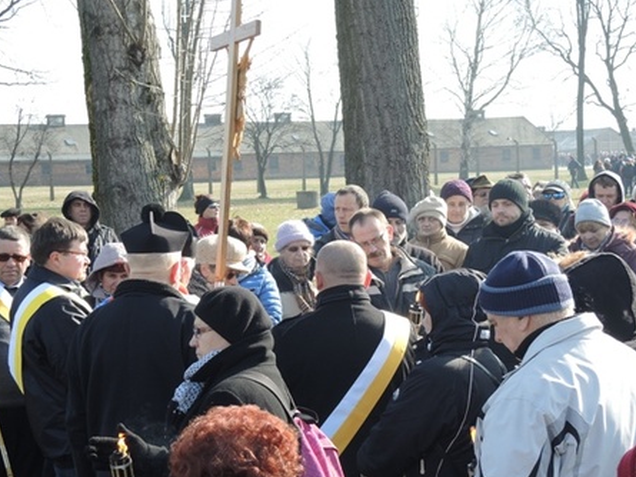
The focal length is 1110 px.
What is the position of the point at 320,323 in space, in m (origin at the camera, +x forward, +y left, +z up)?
(4.91, -0.01, -0.38)

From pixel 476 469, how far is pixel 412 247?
15.1ft

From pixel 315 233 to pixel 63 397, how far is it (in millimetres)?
4226

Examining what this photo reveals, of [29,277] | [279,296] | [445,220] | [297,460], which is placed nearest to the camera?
[297,460]

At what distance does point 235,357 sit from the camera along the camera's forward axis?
3866mm

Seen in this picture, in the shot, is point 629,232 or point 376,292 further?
point 629,232

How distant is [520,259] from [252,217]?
34.7 metres

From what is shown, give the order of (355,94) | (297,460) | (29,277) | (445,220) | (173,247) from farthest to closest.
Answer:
(355,94) > (445,220) > (29,277) > (173,247) > (297,460)

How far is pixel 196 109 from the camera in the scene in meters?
7.98

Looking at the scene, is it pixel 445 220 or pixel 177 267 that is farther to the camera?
pixel 445 220

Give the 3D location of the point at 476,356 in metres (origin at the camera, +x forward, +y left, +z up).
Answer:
(4.28, -0.61, -0.46)

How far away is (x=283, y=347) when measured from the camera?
16.2 ft

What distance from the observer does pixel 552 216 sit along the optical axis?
9.94 metres

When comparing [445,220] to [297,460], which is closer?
[297,460]

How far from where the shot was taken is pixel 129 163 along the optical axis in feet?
28.8

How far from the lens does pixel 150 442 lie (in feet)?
14.5

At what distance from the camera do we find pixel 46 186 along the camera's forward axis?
238ft

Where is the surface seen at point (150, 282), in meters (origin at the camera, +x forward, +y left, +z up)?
(4.67, 0.70, -0.18)

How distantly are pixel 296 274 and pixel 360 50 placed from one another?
3407mm

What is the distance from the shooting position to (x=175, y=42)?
7673mm

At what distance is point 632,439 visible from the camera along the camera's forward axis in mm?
3382

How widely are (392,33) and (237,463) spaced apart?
7.60 metres

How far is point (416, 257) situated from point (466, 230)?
1971 mm
